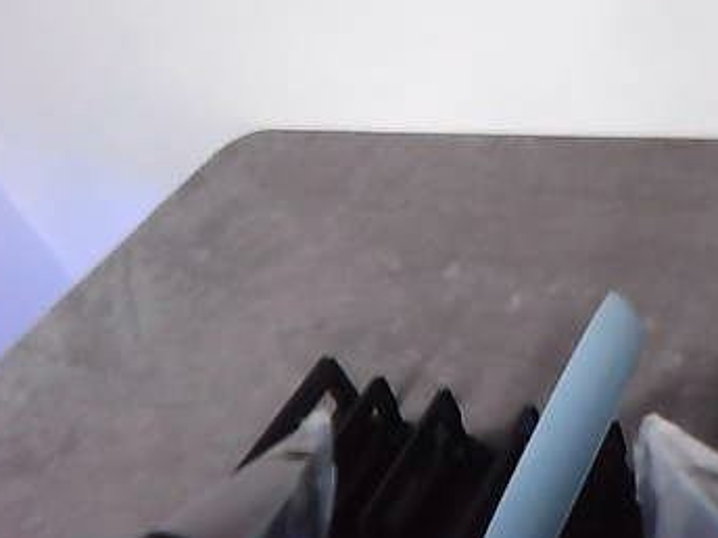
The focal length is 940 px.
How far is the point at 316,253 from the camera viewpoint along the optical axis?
90.3 cm

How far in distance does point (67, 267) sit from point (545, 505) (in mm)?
1396

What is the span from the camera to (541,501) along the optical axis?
1.301 feet

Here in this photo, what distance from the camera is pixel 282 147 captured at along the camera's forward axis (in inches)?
43.24

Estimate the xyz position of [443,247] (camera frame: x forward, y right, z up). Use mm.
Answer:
(832, 75, 19)

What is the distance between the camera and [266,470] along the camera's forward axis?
0.113 metres

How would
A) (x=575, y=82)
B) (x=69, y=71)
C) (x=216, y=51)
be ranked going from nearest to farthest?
1. (x=575, y=82)
2. (x=216, y=51)
3. (x=69, y=71)

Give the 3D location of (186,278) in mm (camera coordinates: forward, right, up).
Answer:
(957, -167, -9)

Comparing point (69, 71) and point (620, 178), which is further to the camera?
point (69, 71)

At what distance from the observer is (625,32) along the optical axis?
0.781 metres

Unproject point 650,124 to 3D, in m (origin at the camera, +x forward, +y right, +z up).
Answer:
(0.833, 0.265, 0.133)

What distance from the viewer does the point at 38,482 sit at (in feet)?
2.648

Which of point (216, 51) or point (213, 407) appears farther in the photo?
point (216, 51)

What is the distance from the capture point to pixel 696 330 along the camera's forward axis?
2.100ft

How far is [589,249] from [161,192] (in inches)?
30.76

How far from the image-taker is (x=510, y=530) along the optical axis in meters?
0.396

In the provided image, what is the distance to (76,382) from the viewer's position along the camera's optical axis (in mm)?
894

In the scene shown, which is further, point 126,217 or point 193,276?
point 126,217

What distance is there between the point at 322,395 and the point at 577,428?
0.920 ft

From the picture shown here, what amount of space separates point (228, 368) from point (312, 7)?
0.383 m

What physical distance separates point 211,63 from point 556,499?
827 mm

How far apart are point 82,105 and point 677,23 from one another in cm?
84.7

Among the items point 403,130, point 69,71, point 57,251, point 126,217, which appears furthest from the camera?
point 57,251
